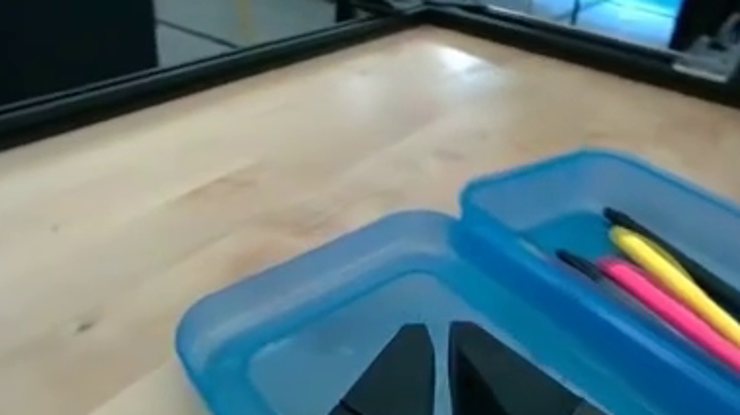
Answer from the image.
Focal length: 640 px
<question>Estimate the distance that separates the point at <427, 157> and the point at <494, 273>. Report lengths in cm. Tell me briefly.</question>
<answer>16.3 centimetres or so.</answer>
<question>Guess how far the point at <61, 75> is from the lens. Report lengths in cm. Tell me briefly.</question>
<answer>It's 214.7 centimetres away.</answer>
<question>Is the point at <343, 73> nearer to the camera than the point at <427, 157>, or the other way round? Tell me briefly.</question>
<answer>That would be the point at <427, 157>.</answer>
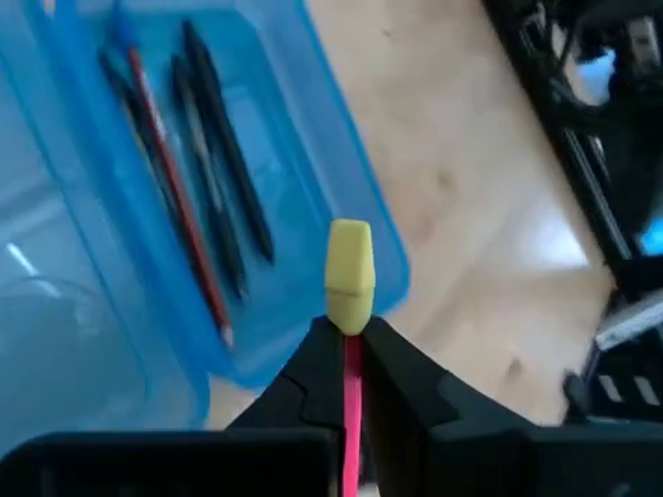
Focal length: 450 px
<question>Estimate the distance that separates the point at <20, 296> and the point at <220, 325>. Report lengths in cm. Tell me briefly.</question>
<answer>9.5 centimetres or so.</answer>
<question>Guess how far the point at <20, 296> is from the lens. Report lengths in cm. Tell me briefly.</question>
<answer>It's 18.4 centimetres away.</answer>
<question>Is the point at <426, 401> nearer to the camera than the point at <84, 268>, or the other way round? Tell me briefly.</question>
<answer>That would be the point at <426, 401>.</answer>
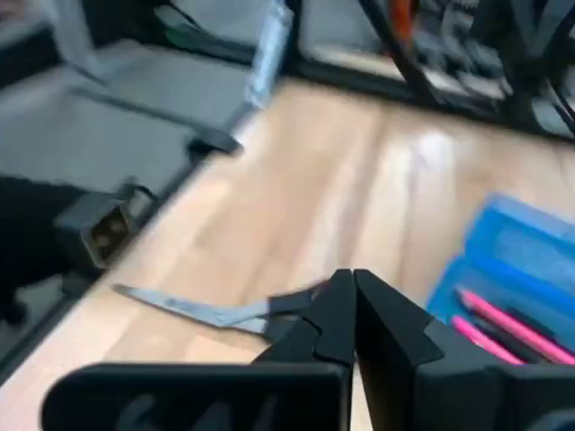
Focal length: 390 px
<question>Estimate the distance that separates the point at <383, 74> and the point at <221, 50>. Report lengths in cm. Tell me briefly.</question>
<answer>25.8 centimetres or so.</answer>
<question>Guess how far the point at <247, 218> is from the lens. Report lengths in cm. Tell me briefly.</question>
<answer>It's 36.5 centimetres away.</answer>
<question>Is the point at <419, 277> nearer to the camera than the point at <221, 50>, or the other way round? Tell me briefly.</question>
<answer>That would be the point at <419, 277>.</answer>
